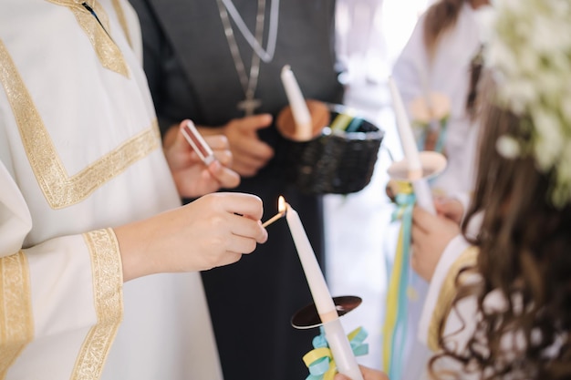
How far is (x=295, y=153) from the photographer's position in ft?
3.89

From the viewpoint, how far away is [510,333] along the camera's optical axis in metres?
0.80

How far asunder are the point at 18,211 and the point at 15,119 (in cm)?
12

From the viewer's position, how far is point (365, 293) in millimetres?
2551

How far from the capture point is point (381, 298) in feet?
8.16

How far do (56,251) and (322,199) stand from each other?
3.18 feet

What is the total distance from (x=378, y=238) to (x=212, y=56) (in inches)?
70.5

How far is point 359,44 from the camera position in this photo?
13.4ft

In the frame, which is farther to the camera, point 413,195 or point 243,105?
point 243,105

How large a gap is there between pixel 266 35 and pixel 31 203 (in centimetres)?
81

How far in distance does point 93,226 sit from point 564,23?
2.15 ft

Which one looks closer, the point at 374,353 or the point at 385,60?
the point at 374,353

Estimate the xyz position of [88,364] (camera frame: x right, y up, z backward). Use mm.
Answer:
(-271, -239, -806)

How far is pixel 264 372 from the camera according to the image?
1696mm

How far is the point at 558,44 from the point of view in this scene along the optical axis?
0.55 m

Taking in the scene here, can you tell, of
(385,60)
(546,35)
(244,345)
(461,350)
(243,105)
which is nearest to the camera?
(546,35)

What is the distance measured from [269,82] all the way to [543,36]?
94 cm

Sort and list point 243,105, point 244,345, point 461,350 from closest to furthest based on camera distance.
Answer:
point 461,350 < point 243,105 < point 244,345

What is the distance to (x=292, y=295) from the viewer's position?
1632mm

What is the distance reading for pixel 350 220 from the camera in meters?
3.12

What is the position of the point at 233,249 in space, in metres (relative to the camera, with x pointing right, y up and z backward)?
(-0.07, -0.08, -0.77)

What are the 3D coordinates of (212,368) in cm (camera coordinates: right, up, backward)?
(-14, -34, -112)

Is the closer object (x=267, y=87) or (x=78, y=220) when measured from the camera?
(x=78, y=220)
